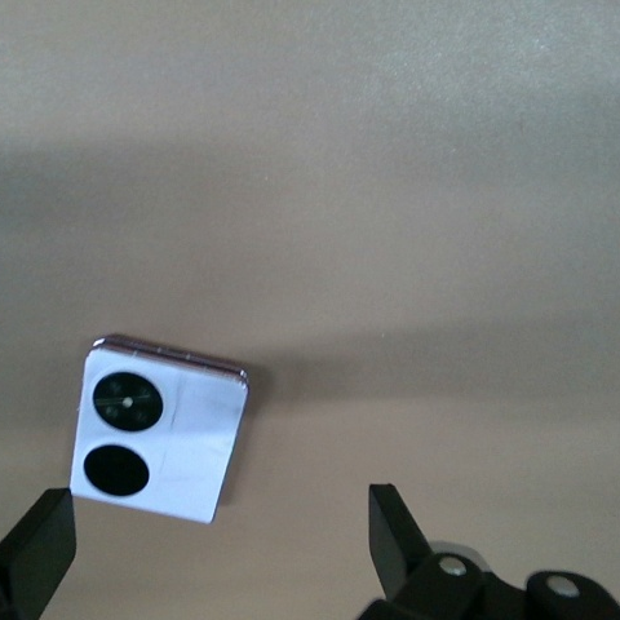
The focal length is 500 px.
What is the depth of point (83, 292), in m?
0.225
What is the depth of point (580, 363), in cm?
22.8
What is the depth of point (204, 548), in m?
0.277
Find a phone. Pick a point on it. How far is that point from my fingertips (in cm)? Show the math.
Where the fingertips would meet: pixel (222, 494), depth ≈ 16.4 cm
Phone: pixel (162, 407), depth ≈ 22.3 cm
Ahead = object depth - fingertip depth = 22.3 - 16.4 = 5.9 cm
Right of the fingertips ≈ -3.1 cm
Down from the fingertips ≈ -1.7 cm
Straight-line distance = √(ahead² + right² + down²) = √(5.9² + (-3.1)² + (-1.7)²) = 6.9 cm
